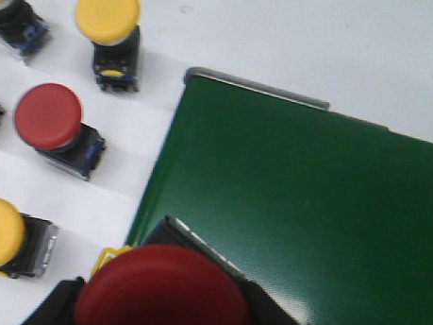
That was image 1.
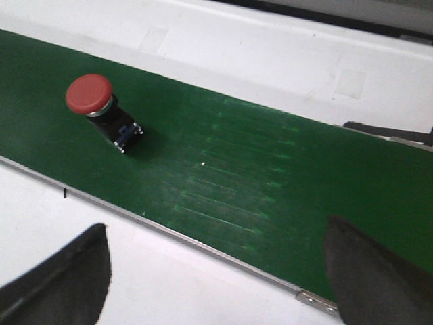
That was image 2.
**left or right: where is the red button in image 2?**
left

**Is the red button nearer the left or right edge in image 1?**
left

